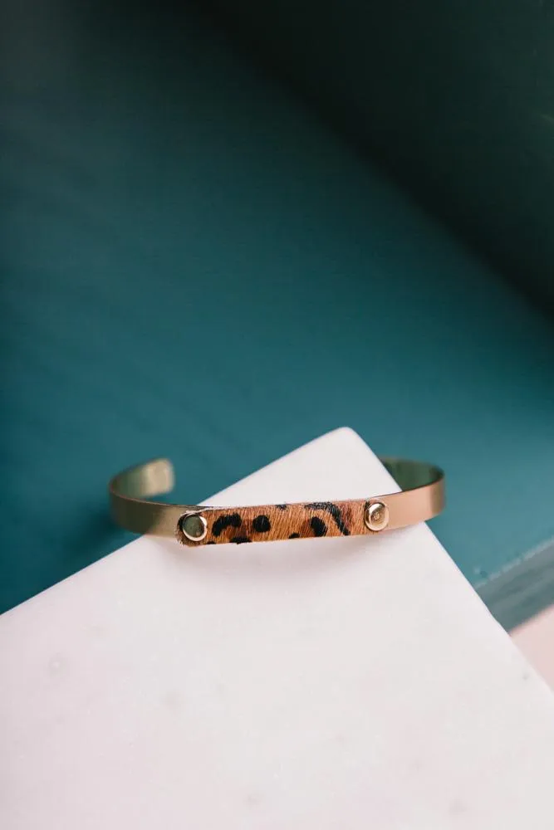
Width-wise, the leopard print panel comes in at 0.6 centimeters.
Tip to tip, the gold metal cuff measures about 6.2 centimeters.
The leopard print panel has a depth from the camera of 20.9 centimeters.
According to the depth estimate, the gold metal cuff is 20.9 centimeters from the camera.
